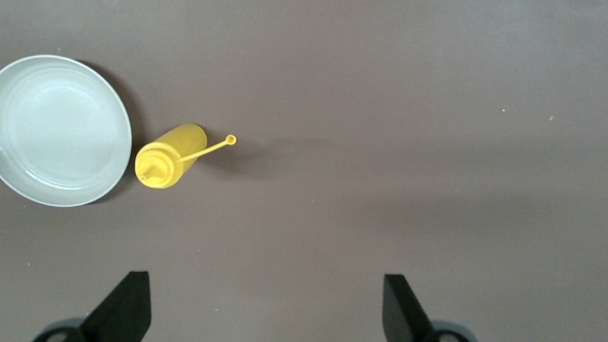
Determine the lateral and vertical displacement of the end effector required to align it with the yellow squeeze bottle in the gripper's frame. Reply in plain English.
0.116 m to the left and 0.012 m up to line up with the yellow squeeze bottle.
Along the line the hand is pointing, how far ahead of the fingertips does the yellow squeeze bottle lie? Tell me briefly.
0.231 m forward.
